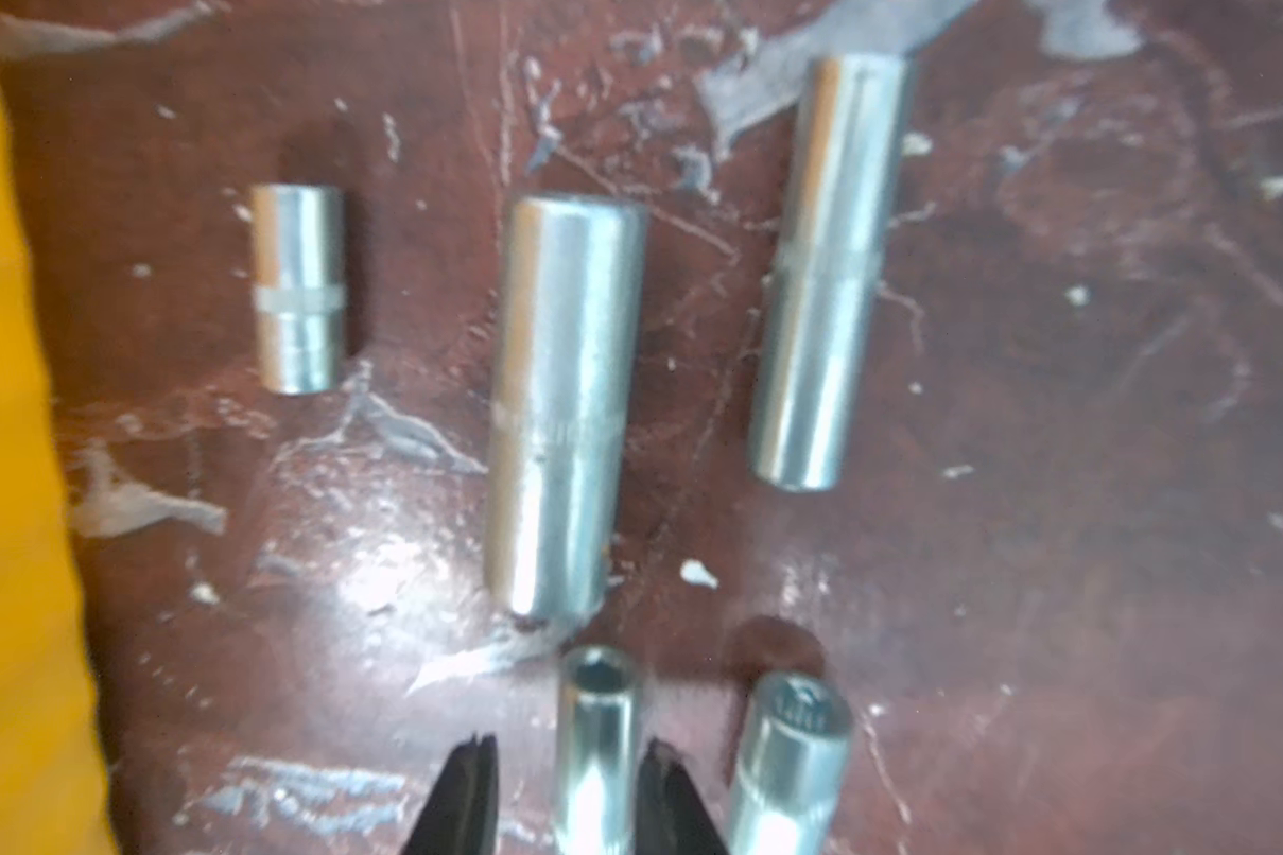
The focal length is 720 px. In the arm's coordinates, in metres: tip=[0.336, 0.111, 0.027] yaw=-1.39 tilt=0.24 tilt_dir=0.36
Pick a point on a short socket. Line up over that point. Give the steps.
Short socket: at (783, 782)
Spot straight below the gripper: (565, 740)
Gap right in the image ≈ 0.030 m
Gap up in the image ≈ -0.002 m
Image right, in the arm's axes = (cos(yaw), sin(yaw)) = (cos(-1.39), sin(-1.39)) = (0.180, -0.984)
Image up, in the arm's axes = (-sin(yaw), cos(yaw)) = (0.984, 0.180)
Move = gap right × image right + gap up × image up = 0.030 × (0.180, -0.984) + (-0.002) × (0.984, 0.180) = (0.003, -0.030) m
New position = tip + move = (0.336, 0.111) + (0.003, -0.030) = (0.339, 0.081) m
Distance to move = √(0.003² + (-0.030)²) = 0.030 m
Lined up before the move (within 0.02 m)? 0.030 ≥ 0.02, so no
